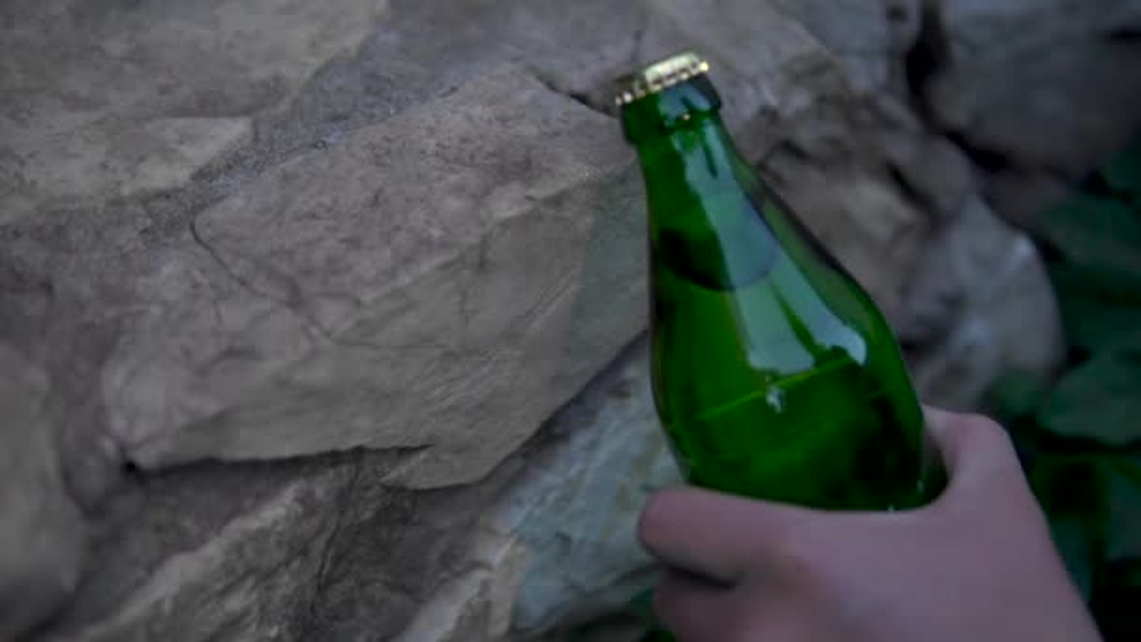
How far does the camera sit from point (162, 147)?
62.9 centimeters
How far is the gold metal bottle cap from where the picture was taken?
54.4 centimeters
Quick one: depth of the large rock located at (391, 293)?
57.6 centimeters
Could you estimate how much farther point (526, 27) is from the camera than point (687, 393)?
12.7 centimeters
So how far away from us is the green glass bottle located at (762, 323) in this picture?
54.7 centimeters
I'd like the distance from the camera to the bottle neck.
55.4 centimeters
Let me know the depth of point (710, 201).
55.3 centimeters
